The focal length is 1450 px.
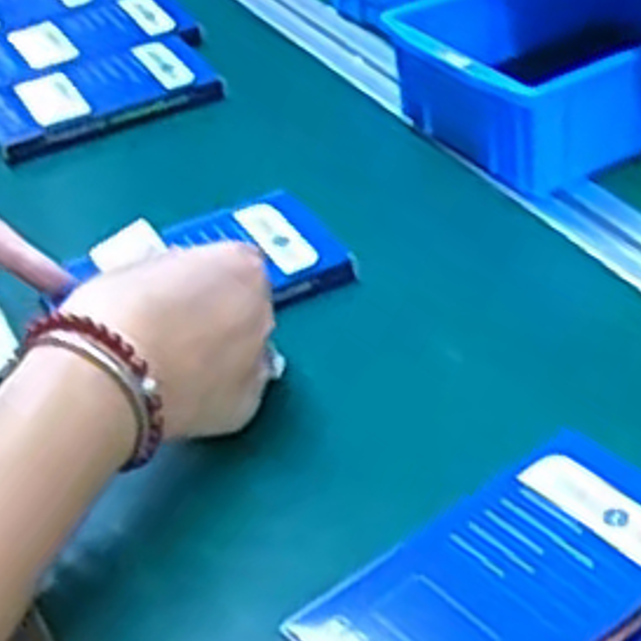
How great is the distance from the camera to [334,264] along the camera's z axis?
0.681 meters

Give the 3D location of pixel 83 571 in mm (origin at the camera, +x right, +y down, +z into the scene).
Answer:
(-91, 95, 572)

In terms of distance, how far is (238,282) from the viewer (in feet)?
1.862

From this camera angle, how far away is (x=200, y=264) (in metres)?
0.571

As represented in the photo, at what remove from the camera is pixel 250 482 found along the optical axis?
0.593 metres

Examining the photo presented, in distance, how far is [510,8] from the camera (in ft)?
2.638

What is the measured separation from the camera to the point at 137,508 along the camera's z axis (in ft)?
1.940

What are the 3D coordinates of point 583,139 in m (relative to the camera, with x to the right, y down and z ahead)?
(0.131, -0.090, 0.715)

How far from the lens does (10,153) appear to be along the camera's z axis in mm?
806

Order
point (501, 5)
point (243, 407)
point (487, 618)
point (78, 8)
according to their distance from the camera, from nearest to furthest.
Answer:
point (487, 618)
point (243, 407)
point (501, 5)
point (78, 8)

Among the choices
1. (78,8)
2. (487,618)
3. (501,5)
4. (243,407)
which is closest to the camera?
(487,618)

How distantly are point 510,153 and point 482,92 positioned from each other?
0.109 ft

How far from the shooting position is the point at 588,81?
0.691 meters

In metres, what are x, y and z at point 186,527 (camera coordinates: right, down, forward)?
(-0.052, 0.080, 0.583)

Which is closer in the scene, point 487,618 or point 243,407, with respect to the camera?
point 487,618

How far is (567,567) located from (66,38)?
1.818 feet

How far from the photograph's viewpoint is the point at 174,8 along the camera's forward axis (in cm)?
92.9

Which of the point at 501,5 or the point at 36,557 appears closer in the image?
the point at 36,557

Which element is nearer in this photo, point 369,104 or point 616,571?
point 616,571

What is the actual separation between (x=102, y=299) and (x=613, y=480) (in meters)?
0.199

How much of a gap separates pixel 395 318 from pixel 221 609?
0.551 feet

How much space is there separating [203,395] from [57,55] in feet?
1.353

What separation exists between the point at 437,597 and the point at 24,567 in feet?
0.450
